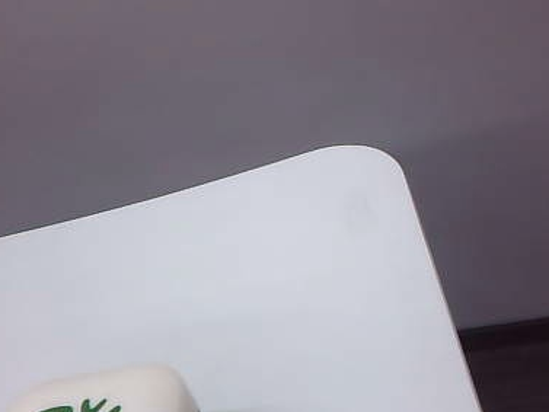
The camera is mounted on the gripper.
camera-to-spot at <168, 210> distance: 47.7 centimeters.
3D distance between the spot at <294, 13> and the spot at <536, 249>: 54.3 centimeters.
the spot at <511, 251> z-depth: 101.5 centimeters.
depth to the spot at <536, 249>: 101.6 centimeters.
depth to the spot at <274, 275>: 40.4 centimeters.
sensor-to-spot at <64, 323> distance: 41.3 centimeters.
camera range to the spot at <294, 13>: 74.6 centimeters.
